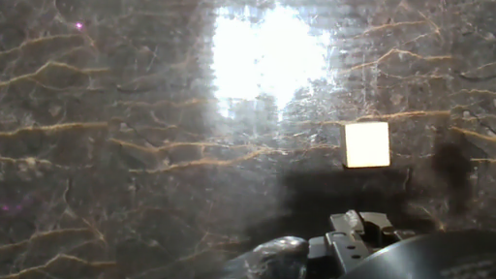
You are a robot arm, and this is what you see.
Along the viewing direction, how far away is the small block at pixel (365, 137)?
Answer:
Around 30.4 cm.
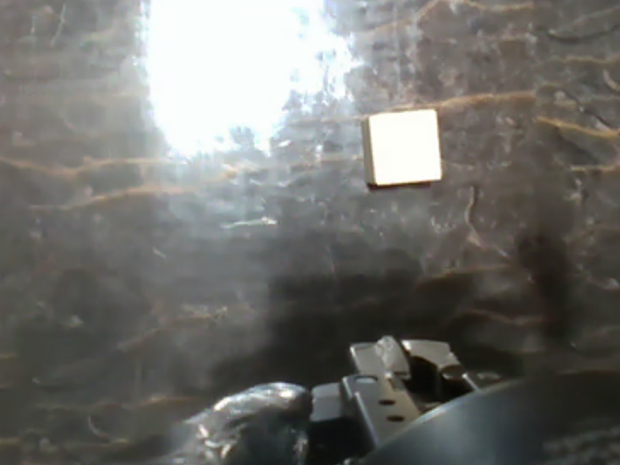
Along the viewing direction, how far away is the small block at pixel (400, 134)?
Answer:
Around 34.0 cm.
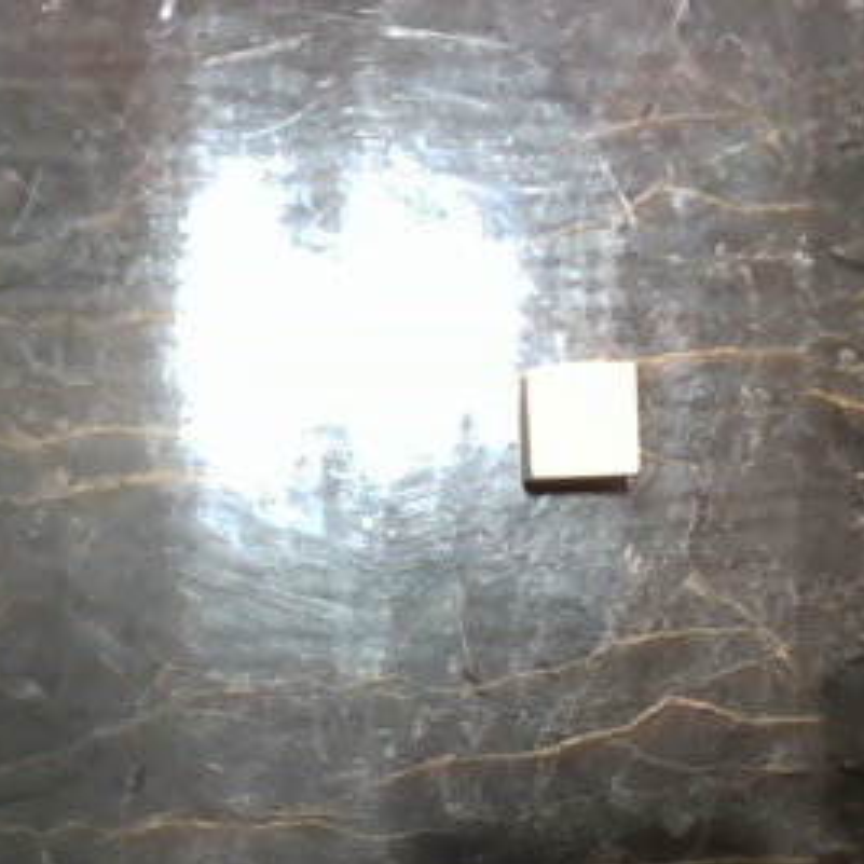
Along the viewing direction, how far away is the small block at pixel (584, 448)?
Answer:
Around 39.5 cm.
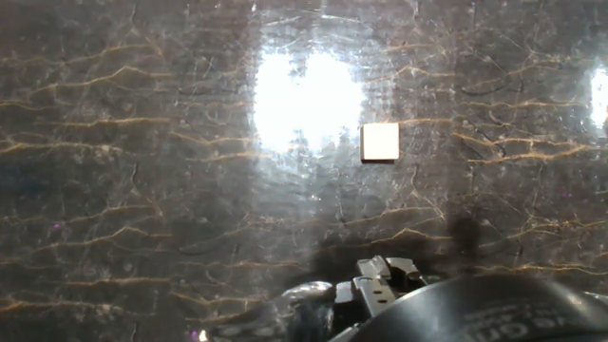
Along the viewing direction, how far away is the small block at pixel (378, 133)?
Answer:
Around 36.5 cm.
